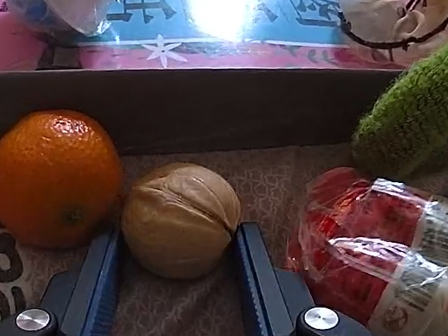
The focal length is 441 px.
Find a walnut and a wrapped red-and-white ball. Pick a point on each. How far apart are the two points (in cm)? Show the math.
Walnut: pixel (180, 221), depth ≈ 11.0 cm
Wrapped red-and-white ball: pixel (409, 267), depth ≈ 8.6 cm
Gap across the image ≈ 5.2 cm
Depth gap = 11.0 − 8.6 = 2.4 cm
Total distance = √(gap across the image² + depth gap²) = √(5.2² + 2.4²) = 5.7 cm
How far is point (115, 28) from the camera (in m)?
0.187
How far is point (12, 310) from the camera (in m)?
0.105
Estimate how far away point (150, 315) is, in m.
0.111
